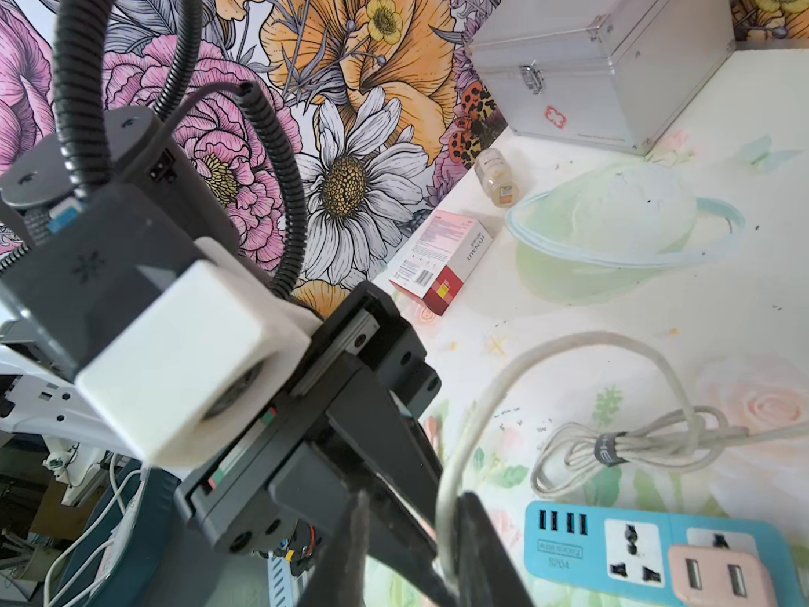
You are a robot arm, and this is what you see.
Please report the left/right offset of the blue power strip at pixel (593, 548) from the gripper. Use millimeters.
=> Right 131 mm
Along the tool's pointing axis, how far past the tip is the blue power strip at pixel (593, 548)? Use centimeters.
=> 11.2 cm
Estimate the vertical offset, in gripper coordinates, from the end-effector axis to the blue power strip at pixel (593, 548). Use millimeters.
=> Down 196 mm
